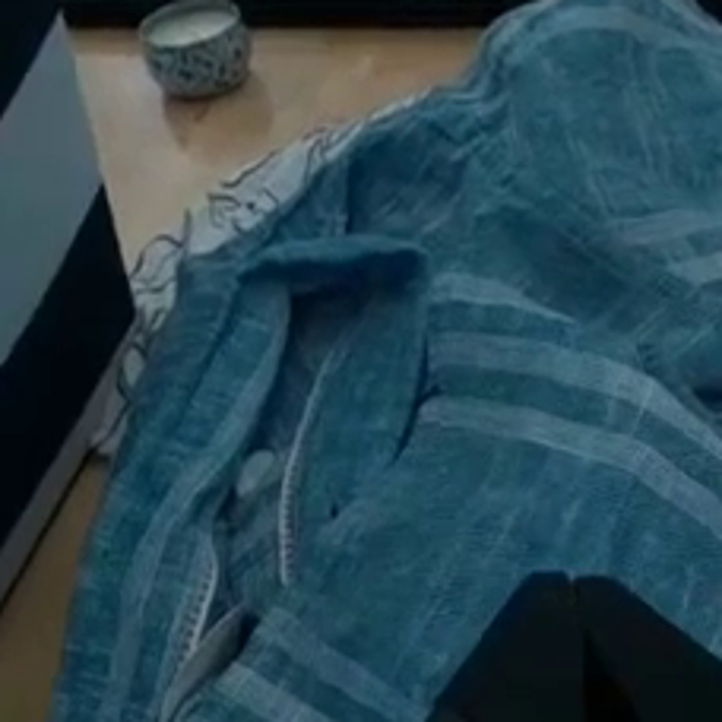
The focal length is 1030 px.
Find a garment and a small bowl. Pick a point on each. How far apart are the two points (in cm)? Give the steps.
Garment: pixel (612, 308), depth ≈ 28.9 cm
Small bowl: pixel (197, 33), depth ≈ 57.9 cm
Offset in the image plane ≈ 28.0 cm
Depth offset = 57.9 - 28.9 = 29.0 cm
Straight-line distance = sqrt(offset in the image plane^2 + depth offset^2) = sqrt(28.0^2 + 29.0^2) = 40.3 cm
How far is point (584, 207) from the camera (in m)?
0.295
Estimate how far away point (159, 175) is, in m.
0.542
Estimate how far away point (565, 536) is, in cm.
23.2
